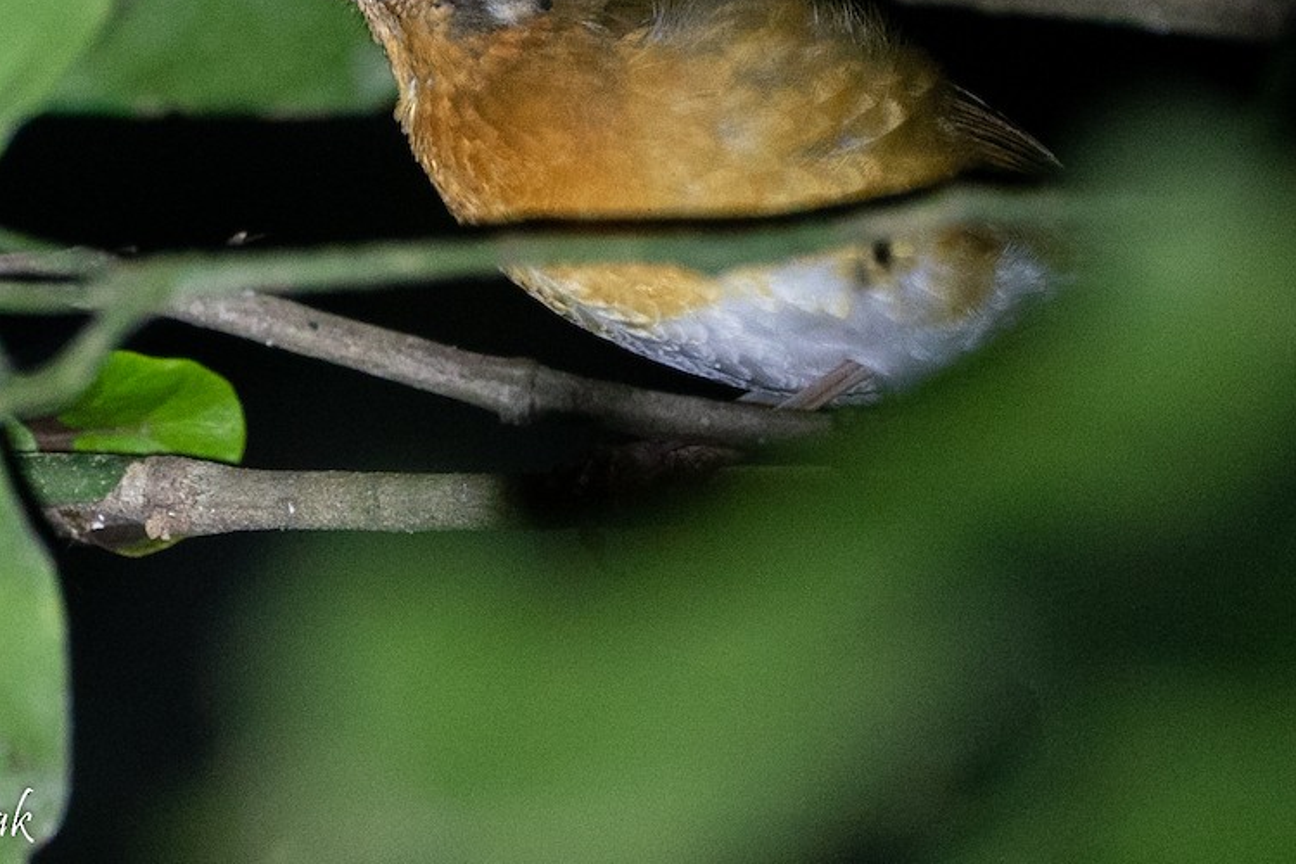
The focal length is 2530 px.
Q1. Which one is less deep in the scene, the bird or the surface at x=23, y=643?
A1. the surface at x=23, y=643

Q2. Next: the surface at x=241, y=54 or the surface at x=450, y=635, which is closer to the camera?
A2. the surface at x=450, y=635

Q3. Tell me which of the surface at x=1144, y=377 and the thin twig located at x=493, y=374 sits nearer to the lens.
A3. the surface at x=1144, y=377

